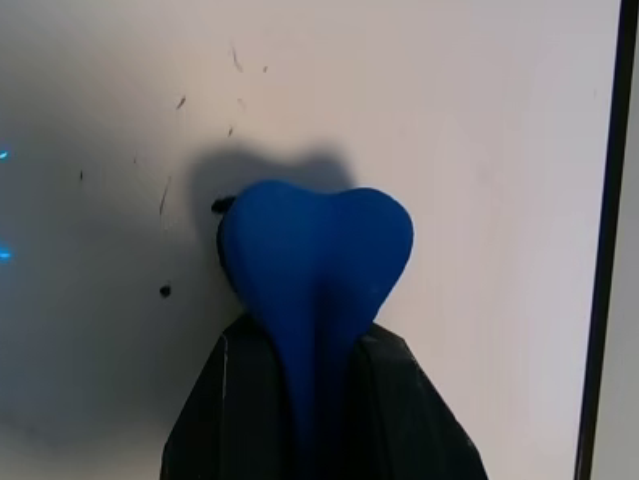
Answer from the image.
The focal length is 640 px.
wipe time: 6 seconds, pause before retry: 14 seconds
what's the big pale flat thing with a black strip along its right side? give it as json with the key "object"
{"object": "whiteboard"}
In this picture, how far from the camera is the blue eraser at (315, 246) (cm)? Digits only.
12
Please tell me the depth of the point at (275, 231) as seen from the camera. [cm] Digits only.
11
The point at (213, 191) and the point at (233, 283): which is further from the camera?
point at (213, 191)
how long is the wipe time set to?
the wipe time is 6 seconds.
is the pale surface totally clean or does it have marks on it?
it has some small dark marks on it.
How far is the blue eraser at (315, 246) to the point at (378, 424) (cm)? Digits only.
4
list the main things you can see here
blue rounded object, black gripper, whiteboard, dark marks
